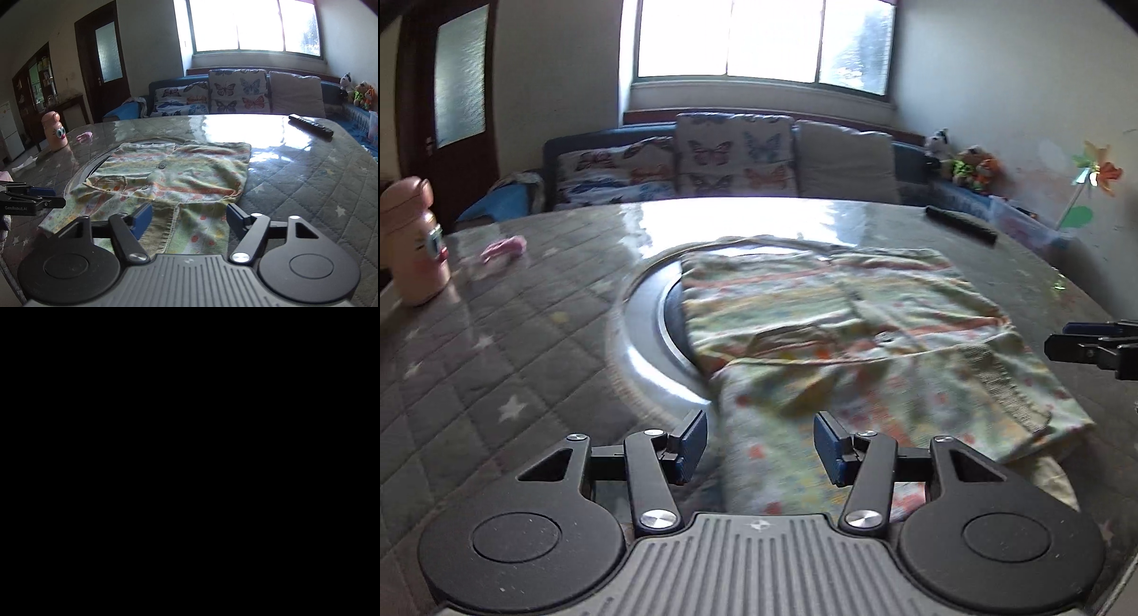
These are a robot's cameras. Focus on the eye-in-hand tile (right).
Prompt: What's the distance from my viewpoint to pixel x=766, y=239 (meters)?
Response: Maybe 0.437 meters.

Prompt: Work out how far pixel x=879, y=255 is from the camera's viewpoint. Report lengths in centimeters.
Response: Around 41.9 centimeters.

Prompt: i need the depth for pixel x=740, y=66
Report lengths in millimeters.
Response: It's roughly 2084 millimeters from the lens.

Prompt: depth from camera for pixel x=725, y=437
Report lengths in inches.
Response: Roughly 7.2 inches from the viewpoint.

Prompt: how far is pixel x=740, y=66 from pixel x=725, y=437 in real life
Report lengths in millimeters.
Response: 2790 millimeters or so.

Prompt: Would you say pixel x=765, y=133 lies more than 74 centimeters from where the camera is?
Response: yes

